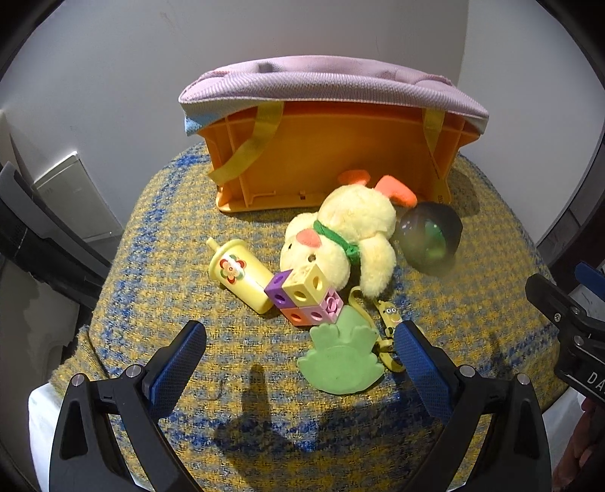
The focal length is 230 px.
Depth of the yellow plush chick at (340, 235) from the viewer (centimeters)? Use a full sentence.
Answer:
The yellow plush chick at (340, 235) sits 17.4 centimeters from the camera.
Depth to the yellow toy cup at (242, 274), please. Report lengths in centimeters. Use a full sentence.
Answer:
In camera coordinates, the yellow toy cup at (242, 274) has a depth of 16.7 centimeters.
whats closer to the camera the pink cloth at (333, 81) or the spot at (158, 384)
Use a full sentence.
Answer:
Looking at the pink cloth at (333, 81) and the spot at (158, 384), the camera sits closer to the spot at (158, 384).
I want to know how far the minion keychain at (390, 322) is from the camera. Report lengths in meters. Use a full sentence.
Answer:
In this image, the depth of the minion keychain at (390, 322) is roughly 0.149 meters.
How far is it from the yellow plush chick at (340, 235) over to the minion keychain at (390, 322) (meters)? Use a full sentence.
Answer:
The estimated distance from the minion keychain at (390, 322) to the yellow plush chick at (340, 235) is 0.074 meters.
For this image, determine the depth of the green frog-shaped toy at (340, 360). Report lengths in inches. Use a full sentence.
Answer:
The depth of the green frog-shaped toy at (340, 360) is 5.4 inches.
